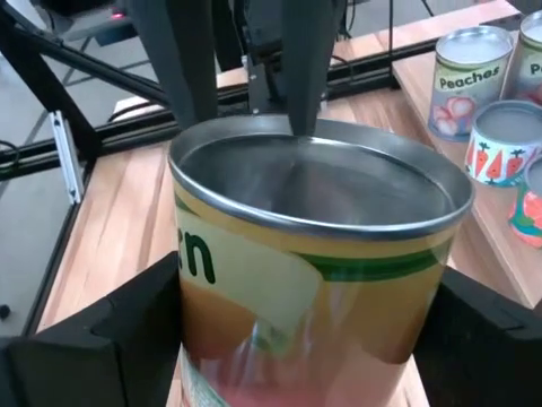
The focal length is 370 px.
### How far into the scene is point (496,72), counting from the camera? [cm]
About 36.9 centimeters

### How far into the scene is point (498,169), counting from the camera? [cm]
About 36.5 centimeters

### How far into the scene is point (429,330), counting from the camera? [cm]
About 8.2 centimeters

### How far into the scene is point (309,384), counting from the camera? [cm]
About 7.6 centimeters

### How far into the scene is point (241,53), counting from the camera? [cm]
About 79.7 centimeters

